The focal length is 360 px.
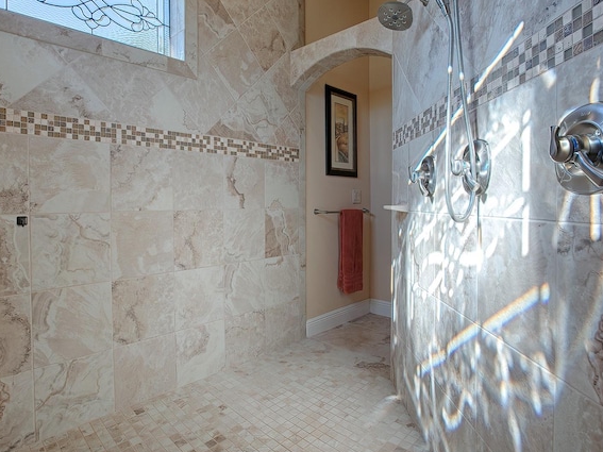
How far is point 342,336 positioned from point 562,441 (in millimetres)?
2237

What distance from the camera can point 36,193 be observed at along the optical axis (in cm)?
161

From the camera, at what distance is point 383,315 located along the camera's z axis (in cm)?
353

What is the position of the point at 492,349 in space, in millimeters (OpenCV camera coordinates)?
(549, 354, 1046)

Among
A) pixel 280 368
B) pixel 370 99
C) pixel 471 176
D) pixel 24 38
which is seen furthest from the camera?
pixel 370 99

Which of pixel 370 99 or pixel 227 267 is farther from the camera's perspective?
pixel 370 99

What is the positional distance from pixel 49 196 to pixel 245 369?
60.8 inches

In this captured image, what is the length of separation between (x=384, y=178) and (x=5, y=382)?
3076 millimetres

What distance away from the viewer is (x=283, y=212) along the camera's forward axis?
270 cm

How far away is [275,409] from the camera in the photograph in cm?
191

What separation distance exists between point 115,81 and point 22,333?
1.30m

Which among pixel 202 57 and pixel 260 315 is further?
pixel 260 315

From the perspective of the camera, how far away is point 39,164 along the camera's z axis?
5.31 feet

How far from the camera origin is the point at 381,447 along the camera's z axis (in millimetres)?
1617

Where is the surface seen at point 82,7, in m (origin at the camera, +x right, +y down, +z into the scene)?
(-1.12, -1.11, 1.78)

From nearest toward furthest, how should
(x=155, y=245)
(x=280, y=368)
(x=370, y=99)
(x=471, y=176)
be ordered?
(x=471, y=176), (x=155, y=245), (x=280, y=368), (x=370, y=99)

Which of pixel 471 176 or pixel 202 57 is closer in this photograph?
pixel 471 176

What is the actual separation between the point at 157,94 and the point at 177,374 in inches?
64.6

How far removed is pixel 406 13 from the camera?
1444 millimetres

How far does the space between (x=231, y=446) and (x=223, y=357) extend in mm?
774

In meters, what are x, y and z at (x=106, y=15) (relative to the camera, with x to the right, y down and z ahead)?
(-1.04, -1.12, 1.86)

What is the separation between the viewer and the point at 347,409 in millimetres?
1915

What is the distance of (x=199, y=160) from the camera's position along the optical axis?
7.14 feet
